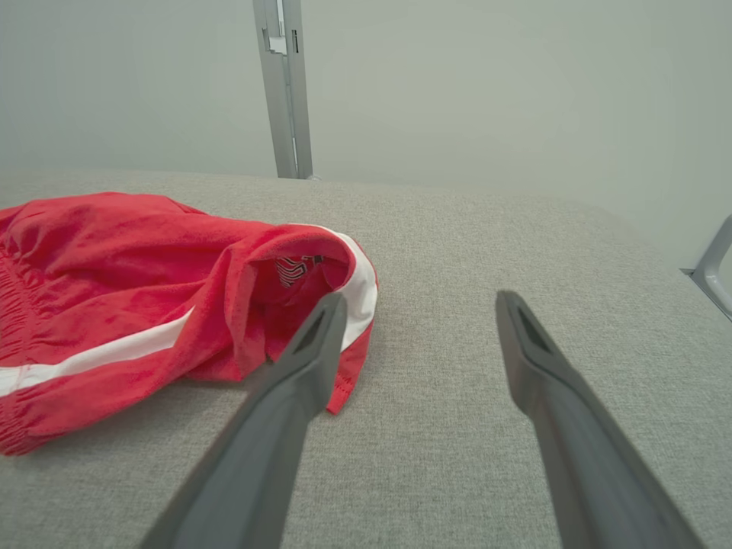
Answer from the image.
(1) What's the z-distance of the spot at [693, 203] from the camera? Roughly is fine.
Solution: about 26 in
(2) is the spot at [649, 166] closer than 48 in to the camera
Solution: yes
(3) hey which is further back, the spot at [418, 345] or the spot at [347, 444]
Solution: the spot at [418, 345]
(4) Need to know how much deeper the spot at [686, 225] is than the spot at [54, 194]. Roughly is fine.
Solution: about 12 in
